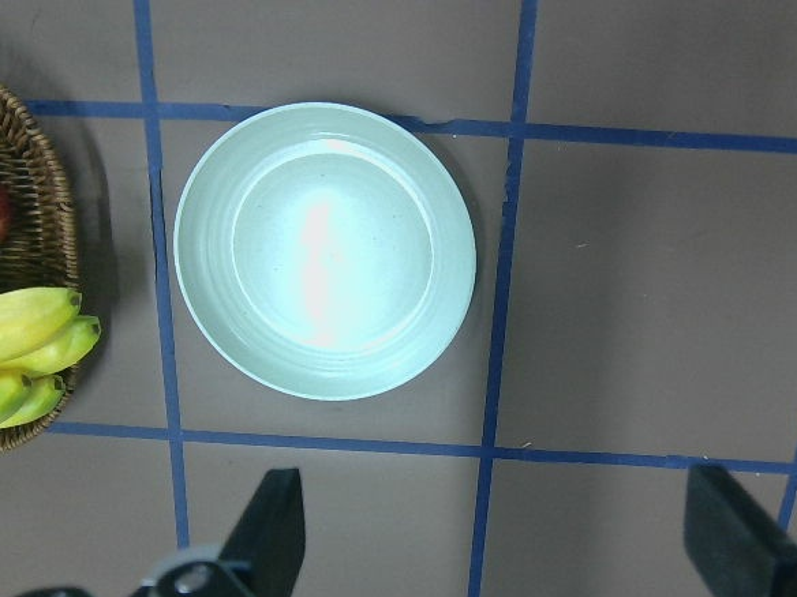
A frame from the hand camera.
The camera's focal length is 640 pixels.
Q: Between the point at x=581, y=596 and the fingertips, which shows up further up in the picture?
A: The fingertips
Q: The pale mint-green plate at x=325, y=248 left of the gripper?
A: Yes
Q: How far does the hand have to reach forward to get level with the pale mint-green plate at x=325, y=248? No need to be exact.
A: 28 cm
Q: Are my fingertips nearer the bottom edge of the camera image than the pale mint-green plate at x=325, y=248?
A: Yes
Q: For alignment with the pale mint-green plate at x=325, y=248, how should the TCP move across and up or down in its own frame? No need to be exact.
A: Left by 10 cm, up by 3 cm
